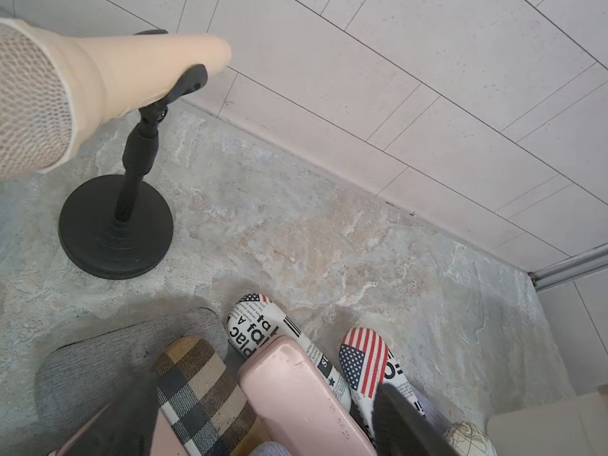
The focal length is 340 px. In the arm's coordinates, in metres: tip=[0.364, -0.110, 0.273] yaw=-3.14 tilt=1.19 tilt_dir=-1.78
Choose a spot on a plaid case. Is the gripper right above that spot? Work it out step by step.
Plaid case: pixel (206, 407)
Where the gripper would land: (118, 448)
Offset right in the image ≈ 0.052 m
Offset up in the image ≈ 0.024 m
Image right, in the arm's axes = (cos(yaw), sin(yaw)) = (cos(-3.14), sin(-3.14)) = (-1.000, -0.002)
Image up, in the arm's axes = (-sin(yaw), cos(yaw)) = (0.002, -1.000)
Move = offset right * image right + offset up * image up = 0.052 * (-1.000, -0.002) + 0.024 * (0.002, -1.000) = (-0.052, -0.024) m
Target = tip + move = (0.364, -0.110) + (-0.052, -0.024) = (0.312, -0.134) m
Distance to move = sqrt((-0.052)^2 + (-0.024)^2) = 0.057 m
Lined up (within 0.02 m)? 0.057 >= 0.02, so no
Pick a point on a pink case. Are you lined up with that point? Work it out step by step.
Pink case: pixel (300, 411)
Where the gripper would land: (118, 448)
Offset right in the image ≈ 0.145 m
Offset up in the image ≈ 0.028 m
Image right, in the arm's axes = (cos(yaw), sin(yaw)) = (cos(-3.14), sin(-3.14)) = (-1.000, -0.002)
Image up, in the arm's axes = (-sin(yaw), cos(yaw)) = (0.002, -1.000)
Move = offset right * image right + offset up * image up = 0.145 * (-1.000, -0.002) + 0.028 * (0.002, -1.000) = (-0.145, -0.028) m
Target = tip + move = (0.364, -0.110) + (-0.145, -0.028) = (0.219, -0.138) m
Distance to move = sqrt((-0.145)^2 + (-0.028)^2) = 0.148 m
Lined up (within 0.02 m)? 0.148 >= 0.02, so no
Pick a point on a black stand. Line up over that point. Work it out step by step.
Black stand: pixel (115, 217)
Where the gripper would land: (118, 448)
Offset right in the image ≈ -0.054 m
Offset up in the image ≈ 0.181 m
Image right, in the arm's axes = (cos(yaw), sin(yaw)) = (cos(-3.14), sin(-3.14)) = (-1.000, -0.002)
Image up, in the arm's axes = (-sin(yaw), cos(yaw)) = (0.002, -1.000)
Move = offset right * image right + offset up * image up = -0.054 * (-1.000, -0.002) + 0.181 * (0.002, -1.000) = (0.054, -0.181) m
Target = tip + move = (0.364, -0.110) + (0.054, -0.181) = (0.418, -0.291) m
Distance to move = sqrt(0.054^2 + (-0.181)^2) = 0.189 m
Lined up already (within 0.02 m)? 0.189 >= 0.02, so no
